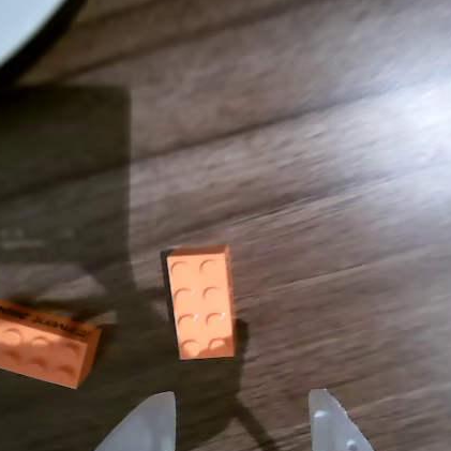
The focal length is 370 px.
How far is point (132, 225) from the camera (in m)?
0.129
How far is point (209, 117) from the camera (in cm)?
12.3
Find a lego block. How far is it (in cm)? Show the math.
Pixel: (26, 341)
Endpoints: (24, 374), (41, 312)
Size in pixels = sqrt((41 - 24)^2 + (374 - 312)^2) = 64 px
Actual size ≈ 2.1 cm
Depth = focal length * actual size / size in pixels = 370 * 2.1 / 64 = 12.1 cm
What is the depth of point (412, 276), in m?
0.133
